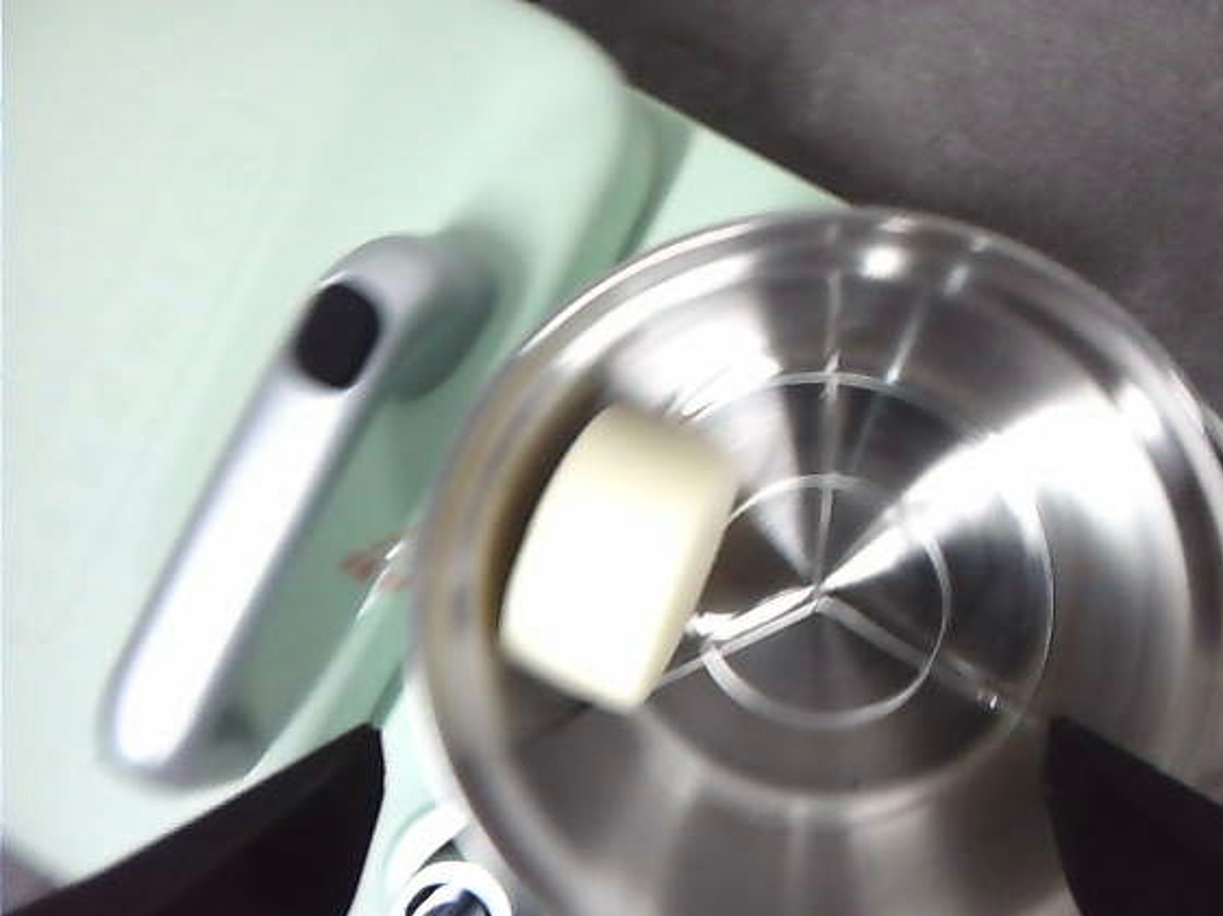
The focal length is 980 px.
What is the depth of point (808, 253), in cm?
17.7
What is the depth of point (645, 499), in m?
0.19
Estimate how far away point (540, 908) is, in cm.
17.9
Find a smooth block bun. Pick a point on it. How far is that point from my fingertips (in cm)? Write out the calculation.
Where the fingertips would meet: pixel (721, 755), depth: about 12.3 cm
Smooth block bun: pixel (614, 558), depth: about 19.0 cm
Forward = object depth - fingertip depth = 19.0 - 12.3 = 6.7 cm
Right of the fingertips: about -2.0 cm
Down from the fingertips: about -2.2 cm
Distance = sqrt(forward^2 + right^2 + down^2) = sqrt(6.7^2 + (-2.0)^2 + (-2.2)^2) = 7.3 cm
